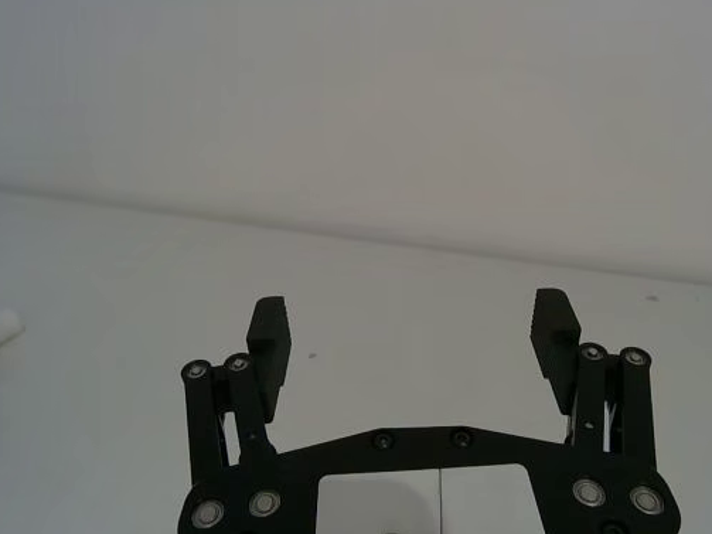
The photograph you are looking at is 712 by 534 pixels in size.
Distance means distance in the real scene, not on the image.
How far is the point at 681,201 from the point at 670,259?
55 mm

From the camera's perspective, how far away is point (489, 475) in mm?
113

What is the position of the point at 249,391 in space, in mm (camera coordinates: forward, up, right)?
(146, -32, -27)

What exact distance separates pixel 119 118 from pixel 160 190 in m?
0.074

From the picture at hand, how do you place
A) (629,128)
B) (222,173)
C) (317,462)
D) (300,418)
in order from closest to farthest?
1. (317,462)
2. (300,418)
3. (629,128)
4. (222,173)

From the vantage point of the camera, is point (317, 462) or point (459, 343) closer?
point (317, 462)

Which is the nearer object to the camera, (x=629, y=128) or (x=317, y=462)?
(x=317, y=462)

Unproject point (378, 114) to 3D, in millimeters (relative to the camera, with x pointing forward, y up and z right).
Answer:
(452, 125, 19)

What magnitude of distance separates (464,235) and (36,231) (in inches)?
15.27

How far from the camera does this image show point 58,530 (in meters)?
0.285

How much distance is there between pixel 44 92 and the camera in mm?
516

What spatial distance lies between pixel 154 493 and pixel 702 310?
0.412 m

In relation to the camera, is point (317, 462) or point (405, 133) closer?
point (317, 462)

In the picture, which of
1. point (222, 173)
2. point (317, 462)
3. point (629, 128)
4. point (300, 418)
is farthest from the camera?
point (222, 173)

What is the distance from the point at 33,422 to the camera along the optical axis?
0.339 meters

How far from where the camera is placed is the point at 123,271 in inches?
18.34

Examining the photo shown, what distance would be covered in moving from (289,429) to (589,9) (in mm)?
344

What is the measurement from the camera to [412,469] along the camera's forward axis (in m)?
0.116

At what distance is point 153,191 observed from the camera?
0.550 m

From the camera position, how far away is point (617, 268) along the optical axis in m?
0.474

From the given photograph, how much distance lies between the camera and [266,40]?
0.440 meters

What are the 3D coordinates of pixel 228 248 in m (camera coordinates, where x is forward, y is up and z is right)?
(0.496, 0.016, -0.111)

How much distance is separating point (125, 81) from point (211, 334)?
0.815ft
